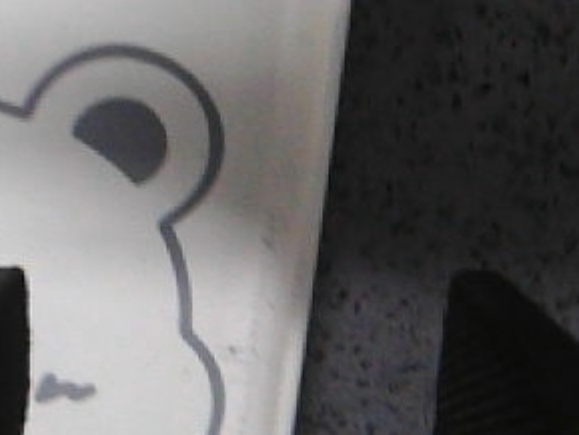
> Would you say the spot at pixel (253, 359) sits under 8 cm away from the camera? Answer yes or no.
no
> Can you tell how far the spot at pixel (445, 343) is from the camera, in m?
Maybe 0.124 m.
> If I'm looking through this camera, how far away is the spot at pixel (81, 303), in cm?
18.5 cm, roughly.
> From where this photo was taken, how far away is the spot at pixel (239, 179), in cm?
Around 17.8 cm.
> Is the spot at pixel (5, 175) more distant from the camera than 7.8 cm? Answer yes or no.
yes
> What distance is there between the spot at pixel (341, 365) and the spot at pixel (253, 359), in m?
Just about 0.017 m.
